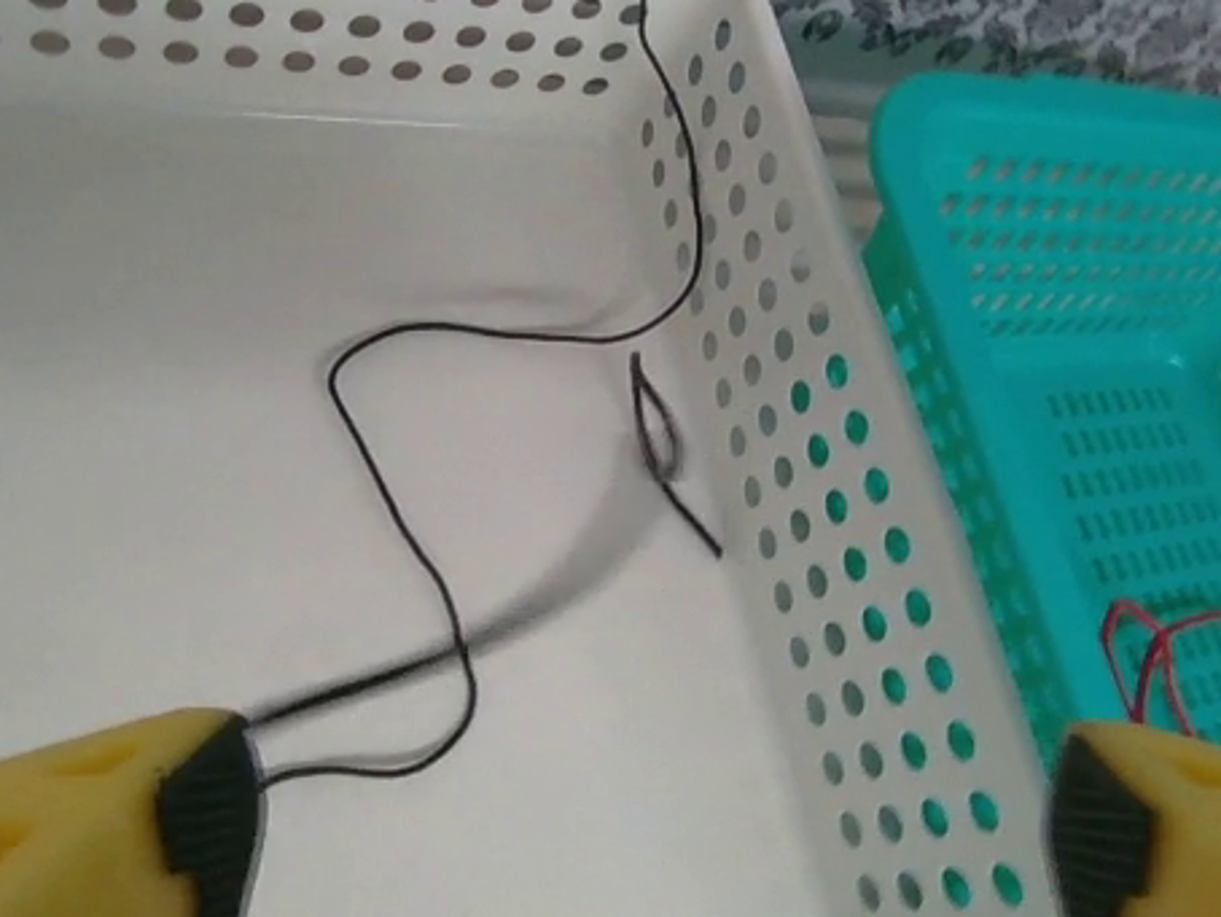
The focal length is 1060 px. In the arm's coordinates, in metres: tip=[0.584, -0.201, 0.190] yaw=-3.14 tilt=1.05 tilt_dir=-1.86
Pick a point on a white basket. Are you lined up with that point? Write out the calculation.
White basket: at (98, 232)
Going straight down, the gripper lands at: (305, 893)
Gap right in the image ≈ -0.076 m
Gap up in the image ≈ 0.144 m
Image right, in the arm's axes = (cos(yaw), sin(yaw)) = (cos(-3.14), sin(-3.14)) = (-1.000, -0.002)
Image up, in the arm's axes = (-sin(yaw), cos(yaw)) = (0.002, -1.000)
Move = gap right × image right + gap up × image up = -0.076 × (-1.000, -0.002) + 0.144 × (0.002, -1.000) = (0.076, -0.144) m
New position = tip + move = (0.584, -0.201) + (0.076, -0.144) = (0.660, -0.345) m
Length of the move = √(0.076² + (-0.144)²) = 0.163 m
Lined up (within 0.02 m)? 0.163 ≥ 0.02, so no
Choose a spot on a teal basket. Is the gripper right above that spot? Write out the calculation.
Teal basket: at (1208, 334)
Going straight down, the gripper lands at: (305, 893)
Gap right in the image ≈ 0.302 m
Gap up in the image ≈ 0.206 m
Image right, in the arm's axes = (cos(yaw), sin(yaw)) = (cos(-3.14), sin(-3.14)) = (-1.000, -0.002)
Image up, in the arm's axes = (-sin(yaw), cos(yaw)) = (0.002, -1.000)
Move = gap right × image right + gap up × image up = 0.302 × (-1.000, -0.002) + 0.206 × (0.002, -1.000) = (-0.302, -0.207) m
New position = tip + move = (0.584, -0.201) + (-0.302, -0.207) = (0.282, -0.408) m
Length of the move = √((-0.302)² + (-0.207)²) = 0.366 m
Lined up (within 0.02 m)? 0.366 ≥ 0.02, so no
